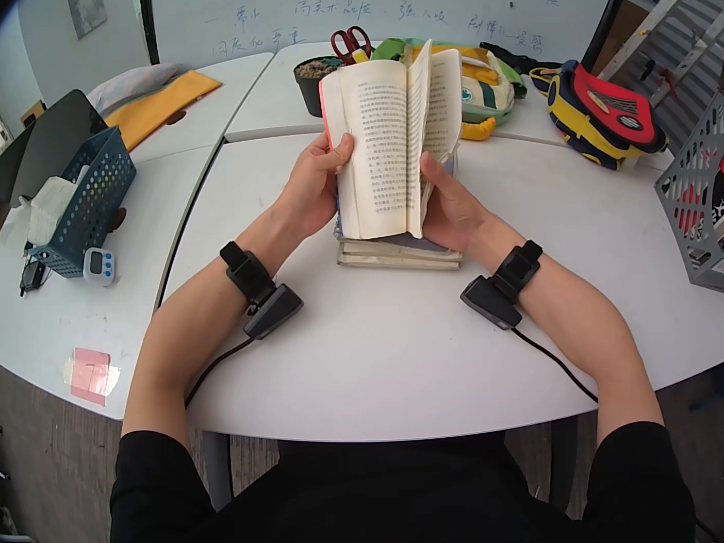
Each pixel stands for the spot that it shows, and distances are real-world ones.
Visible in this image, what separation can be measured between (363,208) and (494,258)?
153mm

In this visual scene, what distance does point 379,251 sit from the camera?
14.82 inches

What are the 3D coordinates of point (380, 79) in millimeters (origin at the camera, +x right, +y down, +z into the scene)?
(14, -218, 311)

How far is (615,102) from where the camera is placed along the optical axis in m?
0.463

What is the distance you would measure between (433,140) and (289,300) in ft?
0.768

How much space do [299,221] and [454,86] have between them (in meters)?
0.218

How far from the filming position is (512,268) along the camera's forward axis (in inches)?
12.13

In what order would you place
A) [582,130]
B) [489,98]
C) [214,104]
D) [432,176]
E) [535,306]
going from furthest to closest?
[214,104] > [489,98] > [582,130] > [535,306] > [432,176]

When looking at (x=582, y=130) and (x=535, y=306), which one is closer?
(x=535, y=306)

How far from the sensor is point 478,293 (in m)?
0.326

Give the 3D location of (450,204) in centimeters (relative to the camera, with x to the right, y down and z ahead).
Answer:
(8.9, -6.9, 30.9)

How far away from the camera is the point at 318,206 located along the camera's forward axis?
1.150 feet

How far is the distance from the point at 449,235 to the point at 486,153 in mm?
244

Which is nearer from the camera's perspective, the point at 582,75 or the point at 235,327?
the point at 235,327

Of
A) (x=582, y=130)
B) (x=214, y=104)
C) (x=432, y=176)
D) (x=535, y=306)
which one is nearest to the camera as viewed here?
(x=432, y=176)

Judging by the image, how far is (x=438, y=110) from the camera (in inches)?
11.87

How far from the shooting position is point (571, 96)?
0.444 m

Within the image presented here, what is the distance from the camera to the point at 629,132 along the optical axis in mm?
392

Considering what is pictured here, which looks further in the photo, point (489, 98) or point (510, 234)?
point (489, 98)

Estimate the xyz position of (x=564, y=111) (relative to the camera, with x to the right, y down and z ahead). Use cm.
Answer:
(38.6, -32.6, 47.4)

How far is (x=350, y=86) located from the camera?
12.45 inches

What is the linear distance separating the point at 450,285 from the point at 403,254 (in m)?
0.067

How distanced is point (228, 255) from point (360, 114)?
0.206 metres
